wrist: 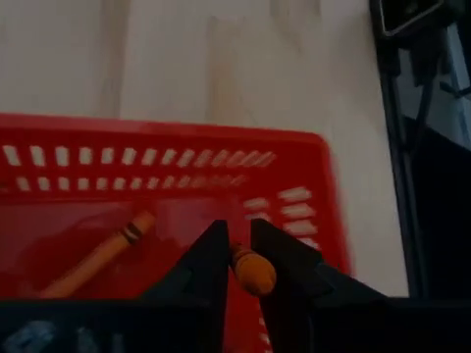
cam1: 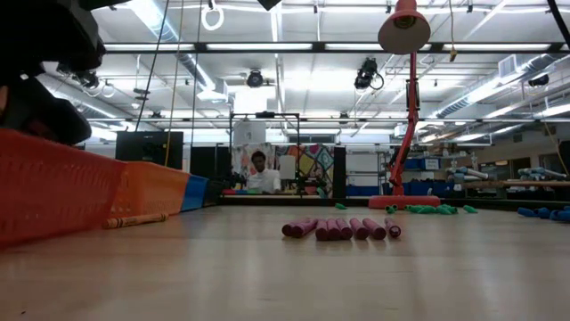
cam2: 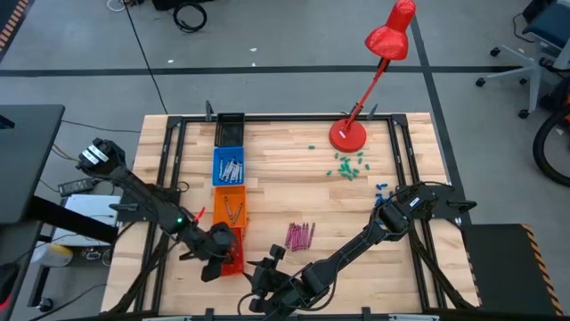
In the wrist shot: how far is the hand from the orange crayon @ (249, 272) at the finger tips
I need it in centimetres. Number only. 3.7
